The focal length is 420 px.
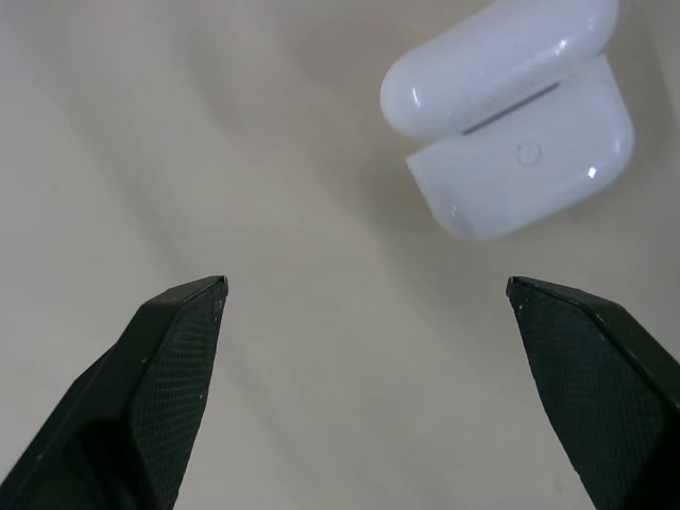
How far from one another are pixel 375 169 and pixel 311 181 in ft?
0.071

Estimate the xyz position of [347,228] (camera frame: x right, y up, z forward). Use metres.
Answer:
(0.004, 0.009, 0.137)

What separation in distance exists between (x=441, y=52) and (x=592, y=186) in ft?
0.187

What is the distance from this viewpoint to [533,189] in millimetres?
117

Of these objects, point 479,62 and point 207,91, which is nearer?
point 479,62

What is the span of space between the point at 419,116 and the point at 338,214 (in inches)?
1.63

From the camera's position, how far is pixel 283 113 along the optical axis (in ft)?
0.434

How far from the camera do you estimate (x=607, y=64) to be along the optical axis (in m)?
0.107

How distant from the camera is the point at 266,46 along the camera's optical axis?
0.128m

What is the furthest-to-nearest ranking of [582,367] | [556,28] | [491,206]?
[491,206] > [556,28] > [582,367]

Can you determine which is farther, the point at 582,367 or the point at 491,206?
the point at 491,206

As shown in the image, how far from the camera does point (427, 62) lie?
0.102 metres

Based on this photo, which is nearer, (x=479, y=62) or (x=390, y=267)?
(x=479, y=62)

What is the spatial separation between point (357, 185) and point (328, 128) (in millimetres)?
20

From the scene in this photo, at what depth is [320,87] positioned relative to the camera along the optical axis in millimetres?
126

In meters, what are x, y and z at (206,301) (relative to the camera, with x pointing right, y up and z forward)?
(-0.027, -0.010, 0.088)

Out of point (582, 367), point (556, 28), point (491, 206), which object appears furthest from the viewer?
point (491, 206)

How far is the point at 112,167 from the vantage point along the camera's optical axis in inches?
6.26

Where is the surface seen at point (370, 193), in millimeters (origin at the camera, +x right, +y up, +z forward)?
(11, 20, 132)

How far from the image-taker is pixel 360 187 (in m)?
0.132

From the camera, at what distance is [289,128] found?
0.133m

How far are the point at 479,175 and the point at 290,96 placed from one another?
0.206 ft
